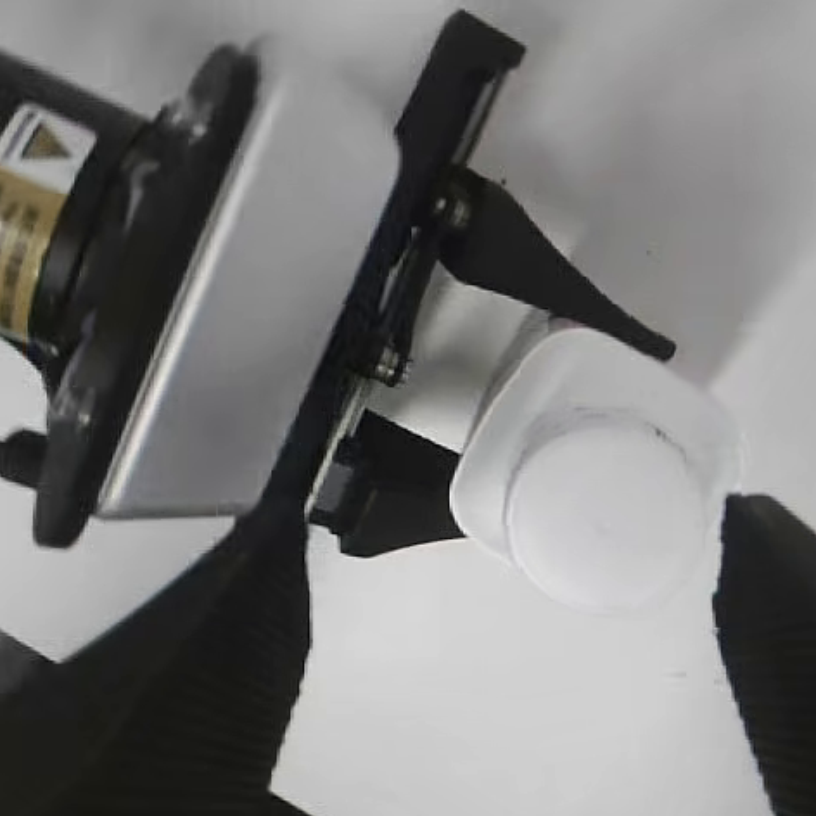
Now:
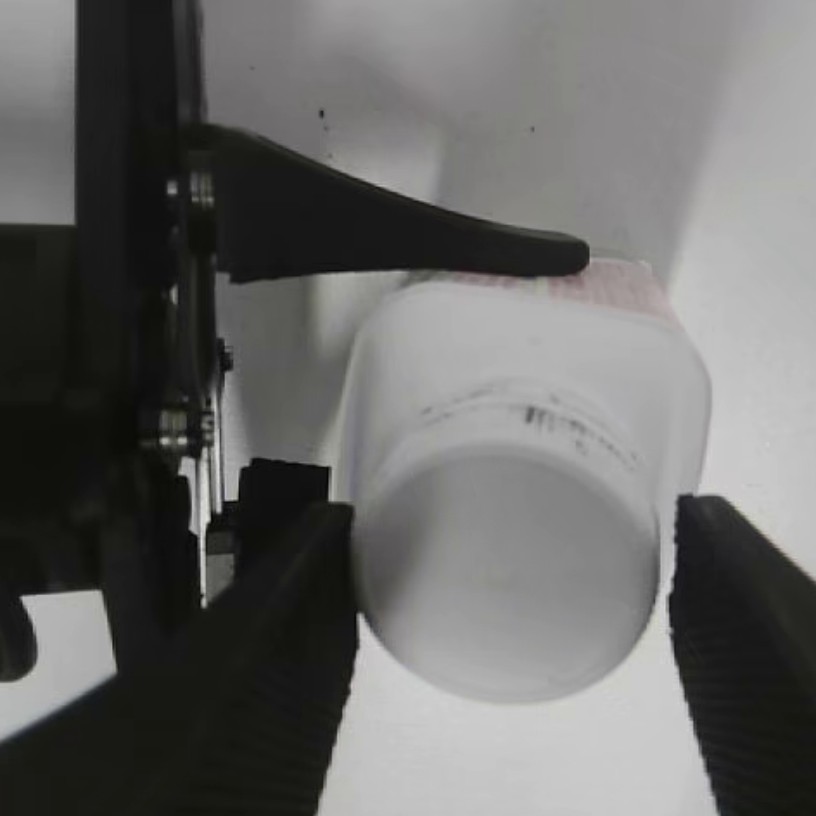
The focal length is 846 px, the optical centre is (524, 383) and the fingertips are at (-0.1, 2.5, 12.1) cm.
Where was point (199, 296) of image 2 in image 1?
[413, 282]
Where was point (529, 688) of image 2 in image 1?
[603, 602]
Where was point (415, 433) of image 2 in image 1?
[574, 420]
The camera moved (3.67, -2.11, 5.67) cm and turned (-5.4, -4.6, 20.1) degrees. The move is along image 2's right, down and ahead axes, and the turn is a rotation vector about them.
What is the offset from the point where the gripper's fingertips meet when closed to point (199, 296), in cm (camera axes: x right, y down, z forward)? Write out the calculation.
In image 1: (413, 282)
Lens distortion: small
Corrected for the turn = (413, 282) rotated by (5.4, 4.6, -20.1) degrees = (437, 236)
Shift in x = 437 - 199 = 238 px
Pixels from centre = 437 - 524 = -87 px
Depth = (focal length * move right - pixels from centre * move ahead) / shift = (846 * 3.67 - (-87) * 5.67) / 238 = (3104.82 - (-493.29)) / 238 = 3598.11 / 238 = 15.1 cm
Right of the camera = (x - centre x) * depth / focal length = (199 - 524) * 15.1 / 846 = -5.8 cm
Down from the camera = (y - centre y) * depth / focal length = (296 - 383) * 15.1 / 846 = -1.6 cm
Offset = (right, down, depth) - fingertips = (-5.8, -1.6, 15.1) - (-0.1, 2.5, 12.1) = (-5.7, -4.1, 3.0) cm
Would the fingertips close on that exact spot? no
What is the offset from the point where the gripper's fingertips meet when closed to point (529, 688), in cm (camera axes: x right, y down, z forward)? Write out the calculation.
In image 1: (603, 602)
Lens distortion: small
Corrected for the turn = (603, 602) rotated by (5.4, 4.6, -20.1) degrees = (726, 471)
Shift in y = 471 - 688 = -217 px
Pixels from centre = 471 - 383 = 88 px
Depth = (focal length * move down - pixels from centre * move ahead) / shift = (846 * (-2.11) - 88 * 5.67) / (-217) = (-1785.06 - 498.96) / (-217) = -2284.02 / (-217) = 10.5 cm
Right of the camera = (x - centre x) * depth / focal length = (529 - 524) * 10.5 / 846 = 0.1 cm
Down from the camera = (y - centre y) * depth / focal length = (688 - 383) * 10.5 / 846 = 3.8 cm
Offset = (right, down, depth) - fingertips = (0.1, 3.8, 10.5) - (-0.1, 2.5, 12.1) = (0.2, 1.3, -1.6) cm
Would the fingertips close on that exact spot? yes
